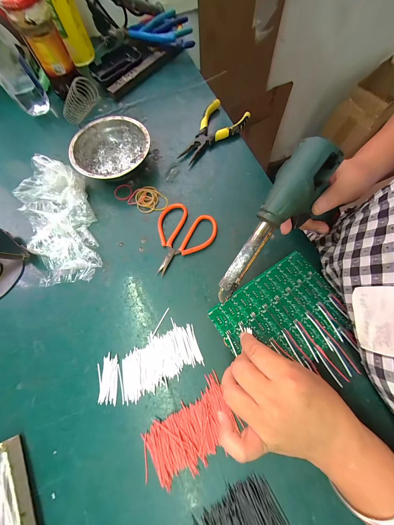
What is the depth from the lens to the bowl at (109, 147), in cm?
33.5
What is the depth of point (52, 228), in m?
0.278
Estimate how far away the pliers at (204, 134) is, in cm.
36.0
